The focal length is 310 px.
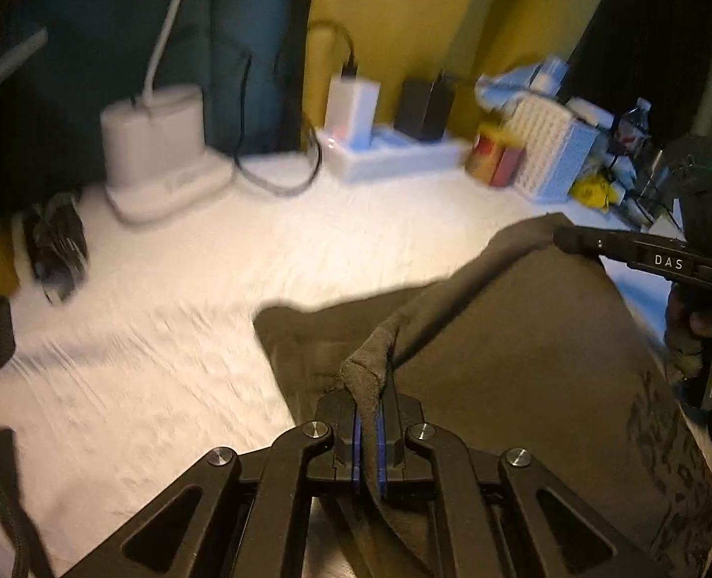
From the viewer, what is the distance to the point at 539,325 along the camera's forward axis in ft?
0.490

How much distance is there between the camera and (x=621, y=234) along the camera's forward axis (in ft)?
0.492

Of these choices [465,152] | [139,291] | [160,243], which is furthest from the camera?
[465,152]

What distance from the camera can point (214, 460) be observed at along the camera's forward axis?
6.5 cm

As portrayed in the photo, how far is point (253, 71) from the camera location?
8.20 inches

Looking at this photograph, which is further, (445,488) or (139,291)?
(139,291)

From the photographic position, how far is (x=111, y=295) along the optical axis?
13.6 cm

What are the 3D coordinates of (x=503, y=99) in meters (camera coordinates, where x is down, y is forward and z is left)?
(-0.217, 0.272, -0.165)

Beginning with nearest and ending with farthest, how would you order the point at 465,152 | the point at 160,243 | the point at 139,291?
the point at 139,291
the point at 160,243
the point at 465,152

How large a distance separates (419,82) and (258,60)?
6.06 inches

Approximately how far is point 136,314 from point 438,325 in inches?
6.29

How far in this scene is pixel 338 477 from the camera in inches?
2.56

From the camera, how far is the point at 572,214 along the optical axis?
1.042ft

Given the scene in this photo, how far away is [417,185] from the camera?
0.277 meters

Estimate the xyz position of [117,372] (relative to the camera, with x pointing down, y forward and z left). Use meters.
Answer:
(0.039, 0.110, 0.115)

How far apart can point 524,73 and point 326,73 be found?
234mm

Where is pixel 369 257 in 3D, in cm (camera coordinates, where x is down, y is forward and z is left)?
(-2.0, 19.7, -0.8)

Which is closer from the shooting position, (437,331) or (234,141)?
(437,331)

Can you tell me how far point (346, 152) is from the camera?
0.242m

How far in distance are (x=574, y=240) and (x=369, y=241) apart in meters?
0.155

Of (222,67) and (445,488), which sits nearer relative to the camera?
(445,488)

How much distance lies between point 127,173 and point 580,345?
0.332 m

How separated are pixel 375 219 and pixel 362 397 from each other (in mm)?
154
